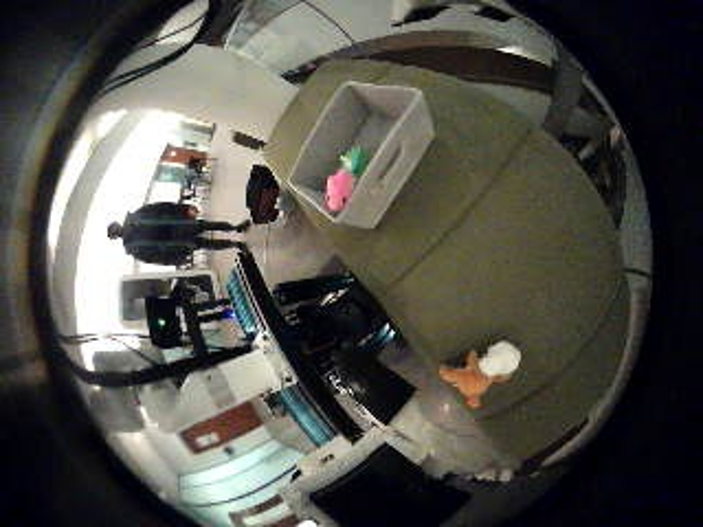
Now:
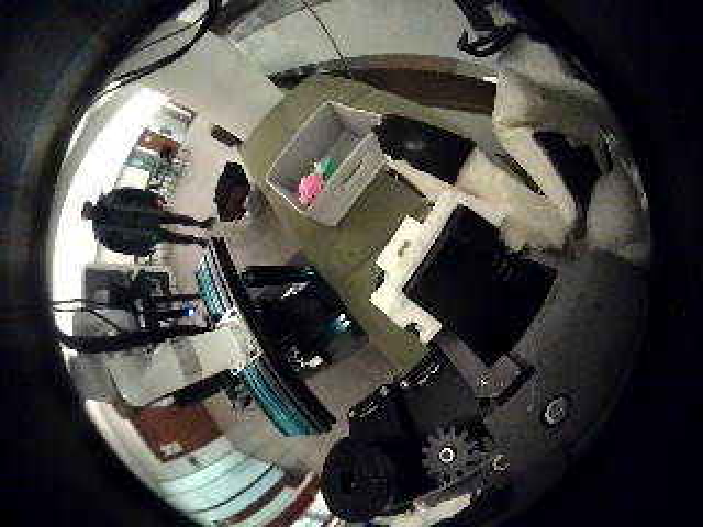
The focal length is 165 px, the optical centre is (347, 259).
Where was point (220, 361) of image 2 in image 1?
[254, 387]
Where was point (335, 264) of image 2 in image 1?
[374, 272]
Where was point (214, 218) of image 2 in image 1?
[248, 221]
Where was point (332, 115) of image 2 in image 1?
[355, 98]
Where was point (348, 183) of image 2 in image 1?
[385, 176]
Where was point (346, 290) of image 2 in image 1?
[388, 301]
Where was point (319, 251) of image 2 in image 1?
[356, 258]
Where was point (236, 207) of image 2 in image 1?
[268, 208]
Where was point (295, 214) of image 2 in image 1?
[325, 219]
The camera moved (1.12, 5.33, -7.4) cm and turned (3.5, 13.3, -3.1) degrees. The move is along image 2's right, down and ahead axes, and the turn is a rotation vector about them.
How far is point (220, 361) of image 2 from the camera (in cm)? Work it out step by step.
In image 1: (254, 387)
Lens distortion: too large to triangulate
Depth ~ 27.4 cm
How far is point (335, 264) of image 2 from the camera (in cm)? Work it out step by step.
In image 1: (374, 272)
Lens distortion: small
With the camera's turn undone = (374, 272) rotated by (-3.5, -13.3, 3.1) degrees = (334, 282)
Disparity in y = 282 - 264 = 18 px
Pixels from centre = 282 - 259 = 23 px
Depth = (focal length * move down - pixels from centre * move ahead) / disparity = (165 * 5.33 - 23 * (-7.4)) / 18 = (879.45 - (-170.2)) / 18 = 1049.65 / 18 = 58.3 cm
